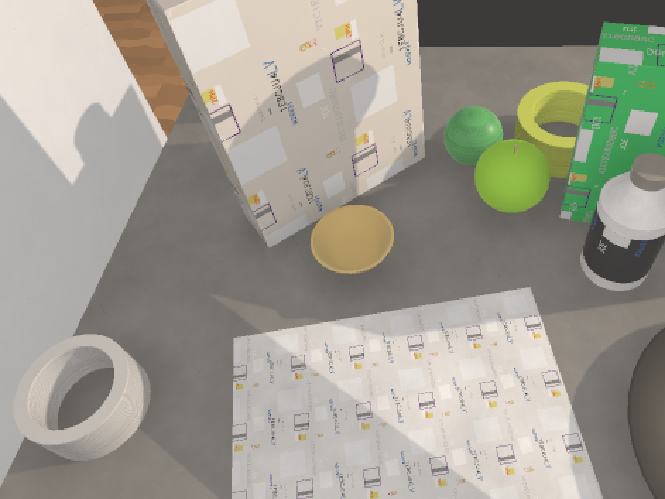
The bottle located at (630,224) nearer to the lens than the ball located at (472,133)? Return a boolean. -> True
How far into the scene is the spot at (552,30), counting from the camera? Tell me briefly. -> 0.865 m.
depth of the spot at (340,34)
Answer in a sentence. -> It's roughly 0.497 m from the lens.
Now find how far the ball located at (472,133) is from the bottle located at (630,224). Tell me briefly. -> ~0.204 m
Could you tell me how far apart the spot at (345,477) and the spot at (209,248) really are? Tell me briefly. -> Estimated: 0.292 m.
